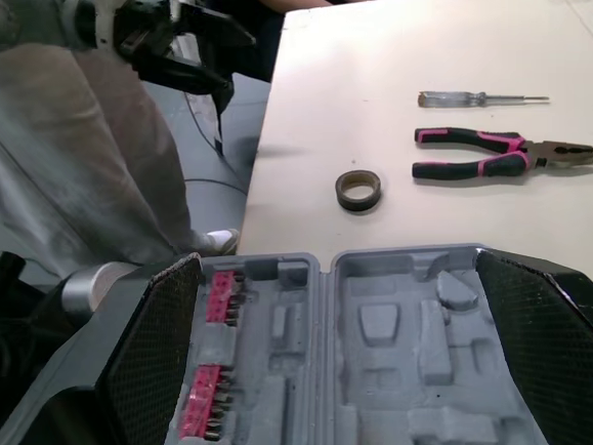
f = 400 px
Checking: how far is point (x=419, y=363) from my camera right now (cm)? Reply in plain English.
Point (x=419, y=363) lies at roughly 25.9 cm from the camera.
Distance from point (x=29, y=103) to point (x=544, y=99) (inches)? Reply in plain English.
The segment joining point (x=544, y=99) and point (x=29, y=103) has a length of 24.0 in.
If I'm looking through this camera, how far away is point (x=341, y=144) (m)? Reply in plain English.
Measured from the camera, point (x=341, y=144) is 0.430 m away.
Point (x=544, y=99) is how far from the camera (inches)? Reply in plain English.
Point (x=544, y=99) lies at roughly 16.3 in from the camera.
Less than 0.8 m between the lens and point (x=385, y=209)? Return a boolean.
true
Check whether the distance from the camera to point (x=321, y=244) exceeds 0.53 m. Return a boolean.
false
